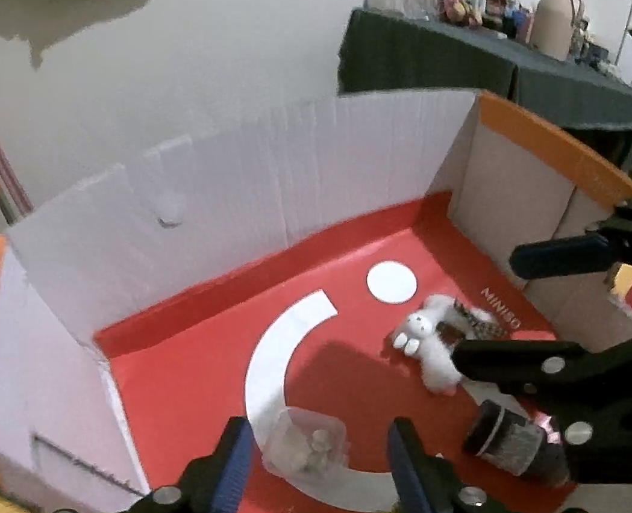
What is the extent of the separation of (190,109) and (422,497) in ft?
3.92

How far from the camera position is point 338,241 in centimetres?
25.4

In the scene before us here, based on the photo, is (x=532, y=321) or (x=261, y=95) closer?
(x=532, y=321)

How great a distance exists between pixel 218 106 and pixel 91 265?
1.06 m

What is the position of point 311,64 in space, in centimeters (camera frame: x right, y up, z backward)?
(-1.6, 66.2, -115.6)

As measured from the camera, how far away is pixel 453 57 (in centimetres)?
82.2

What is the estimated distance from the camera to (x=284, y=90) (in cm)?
117.6

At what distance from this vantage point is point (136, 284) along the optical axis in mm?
204

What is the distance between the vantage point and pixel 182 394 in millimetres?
191

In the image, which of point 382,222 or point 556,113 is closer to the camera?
point 382,222

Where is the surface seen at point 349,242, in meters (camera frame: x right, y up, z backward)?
(0.023, 0.010, -0.258)

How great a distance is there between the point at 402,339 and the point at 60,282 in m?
0.20

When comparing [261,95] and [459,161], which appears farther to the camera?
[261,95]

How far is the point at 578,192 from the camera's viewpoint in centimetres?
18.7

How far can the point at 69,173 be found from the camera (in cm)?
96.2

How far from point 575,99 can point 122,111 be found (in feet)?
4.30

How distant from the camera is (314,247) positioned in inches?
9.76

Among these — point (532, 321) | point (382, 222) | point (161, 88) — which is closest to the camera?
point (532, 321)

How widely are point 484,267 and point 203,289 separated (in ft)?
0.63

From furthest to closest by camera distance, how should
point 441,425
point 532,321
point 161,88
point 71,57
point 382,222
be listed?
point 161,88 → point 71,57 → point 382,222 → point 532,321 → point 441,425

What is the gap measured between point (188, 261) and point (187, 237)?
0.051ft

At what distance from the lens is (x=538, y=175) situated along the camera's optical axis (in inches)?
8.35

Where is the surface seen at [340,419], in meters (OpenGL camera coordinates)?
(0.013, -0.083, -0.177)
